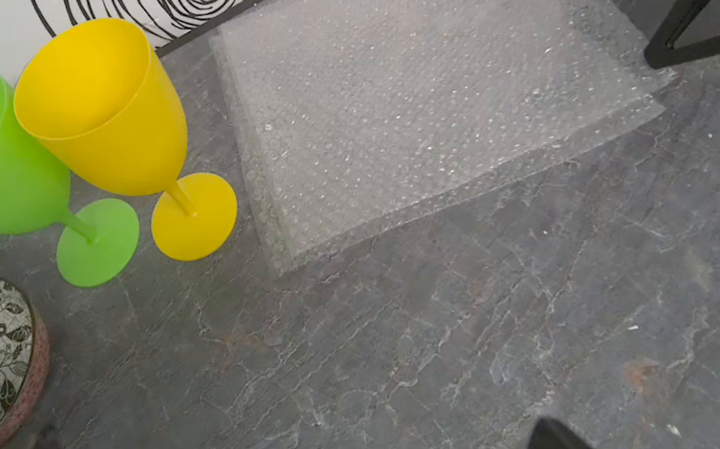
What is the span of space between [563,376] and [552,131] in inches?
6.54

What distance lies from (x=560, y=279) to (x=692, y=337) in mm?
74

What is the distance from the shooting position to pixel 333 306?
358 millimetres

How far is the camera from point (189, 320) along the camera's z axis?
363mm

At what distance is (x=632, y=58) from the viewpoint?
0.41 meters

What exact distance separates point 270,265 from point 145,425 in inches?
5.16

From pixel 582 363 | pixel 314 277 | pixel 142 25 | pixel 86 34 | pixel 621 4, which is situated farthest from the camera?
pixel 142 25

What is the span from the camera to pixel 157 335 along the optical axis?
0.36 meters

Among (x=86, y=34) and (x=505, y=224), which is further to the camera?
(x=505, y=224)

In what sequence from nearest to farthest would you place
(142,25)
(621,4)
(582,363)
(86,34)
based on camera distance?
1. (86,34)
2. (582,363)
3. (621,4)
4. (142,25)

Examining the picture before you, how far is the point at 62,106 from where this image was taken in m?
0.27

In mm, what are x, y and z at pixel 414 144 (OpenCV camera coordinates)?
(40, -61, 396)

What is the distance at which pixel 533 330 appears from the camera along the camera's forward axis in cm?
34.2

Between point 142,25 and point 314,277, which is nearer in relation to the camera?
point 314,277

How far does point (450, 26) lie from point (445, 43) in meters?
0.02

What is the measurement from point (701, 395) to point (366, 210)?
0.712 feet

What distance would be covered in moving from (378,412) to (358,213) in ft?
0.41

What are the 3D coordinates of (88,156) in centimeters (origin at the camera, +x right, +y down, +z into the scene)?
(-14.4, -3.3, 24.1)

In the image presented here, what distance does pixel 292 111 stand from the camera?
42.3 cm

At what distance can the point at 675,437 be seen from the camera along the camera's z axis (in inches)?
12.42

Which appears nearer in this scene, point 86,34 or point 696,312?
point 86,34

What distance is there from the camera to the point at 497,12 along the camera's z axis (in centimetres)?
44.4

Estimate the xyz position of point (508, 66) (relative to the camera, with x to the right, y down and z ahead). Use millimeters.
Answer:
(121, -126, 422)
